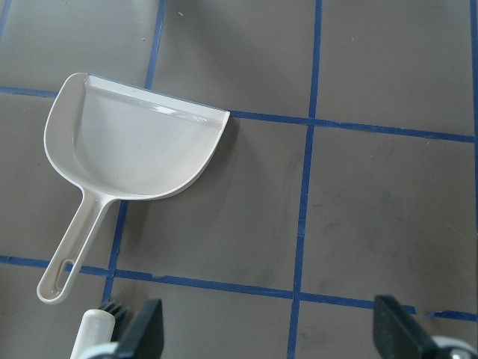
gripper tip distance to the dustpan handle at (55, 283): 361 mm
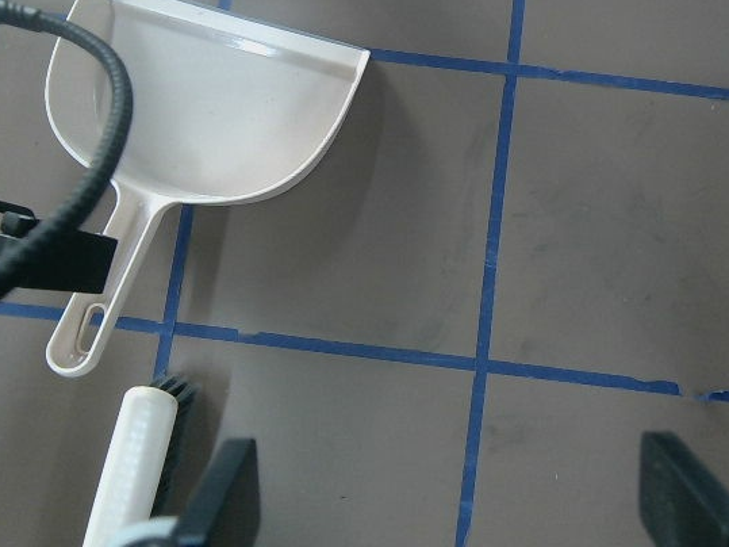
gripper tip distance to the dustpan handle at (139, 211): 367 mm
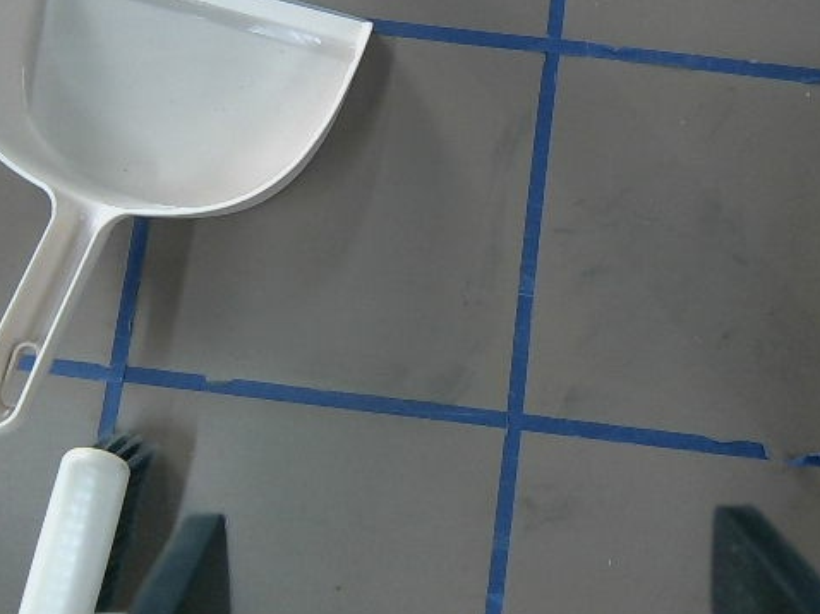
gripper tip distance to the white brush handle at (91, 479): 330 mm
